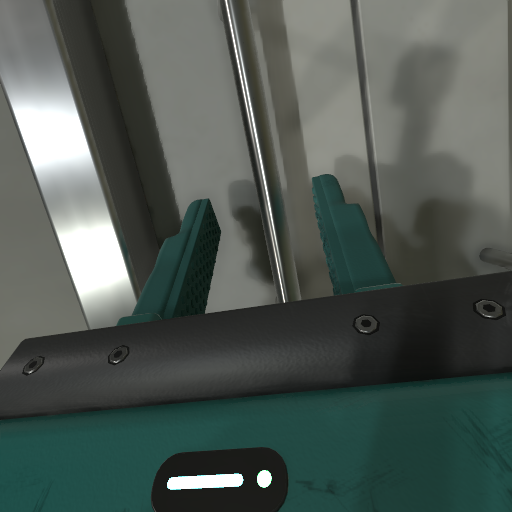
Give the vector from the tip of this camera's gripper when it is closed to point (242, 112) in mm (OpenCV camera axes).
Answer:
(-9, -38, -14)

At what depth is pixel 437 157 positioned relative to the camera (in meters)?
0.190

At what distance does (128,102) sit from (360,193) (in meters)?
0.139

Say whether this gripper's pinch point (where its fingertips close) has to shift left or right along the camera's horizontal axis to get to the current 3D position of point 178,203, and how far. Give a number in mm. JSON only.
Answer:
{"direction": "left", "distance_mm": 48}

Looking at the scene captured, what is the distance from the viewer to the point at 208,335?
65 mm

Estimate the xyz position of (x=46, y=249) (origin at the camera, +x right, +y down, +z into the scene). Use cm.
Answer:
(-44.8, -1.4, 67.9)

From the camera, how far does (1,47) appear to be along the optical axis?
125 millimetres

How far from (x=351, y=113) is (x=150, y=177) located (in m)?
0.119

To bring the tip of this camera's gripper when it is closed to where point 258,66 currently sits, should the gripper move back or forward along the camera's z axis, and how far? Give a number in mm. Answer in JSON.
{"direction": "back", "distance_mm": 18}

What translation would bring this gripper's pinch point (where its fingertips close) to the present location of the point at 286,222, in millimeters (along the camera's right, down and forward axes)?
(11, 8, -2)

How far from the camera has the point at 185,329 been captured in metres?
0.068

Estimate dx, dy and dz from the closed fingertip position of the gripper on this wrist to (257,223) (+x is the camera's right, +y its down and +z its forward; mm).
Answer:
(-3, 4, 38)

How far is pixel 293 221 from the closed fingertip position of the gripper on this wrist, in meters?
0.044

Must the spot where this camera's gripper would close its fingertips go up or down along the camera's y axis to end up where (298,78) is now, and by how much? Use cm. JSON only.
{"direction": "up", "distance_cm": 7.3}

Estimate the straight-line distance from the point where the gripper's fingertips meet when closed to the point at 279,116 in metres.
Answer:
0.061

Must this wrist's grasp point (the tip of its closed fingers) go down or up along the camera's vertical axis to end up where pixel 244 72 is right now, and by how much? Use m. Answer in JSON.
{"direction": "up", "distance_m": 0.052}

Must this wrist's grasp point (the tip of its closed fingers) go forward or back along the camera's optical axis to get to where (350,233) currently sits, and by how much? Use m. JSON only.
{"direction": "back", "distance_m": 0.049}

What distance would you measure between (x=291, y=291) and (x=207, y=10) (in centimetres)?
14.9

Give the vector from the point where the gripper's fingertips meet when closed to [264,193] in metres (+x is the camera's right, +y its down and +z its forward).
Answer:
(0.000, -0.004, -0.008)

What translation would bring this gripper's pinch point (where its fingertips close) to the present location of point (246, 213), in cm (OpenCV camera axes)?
(-0.9, -0.1, 3.7)
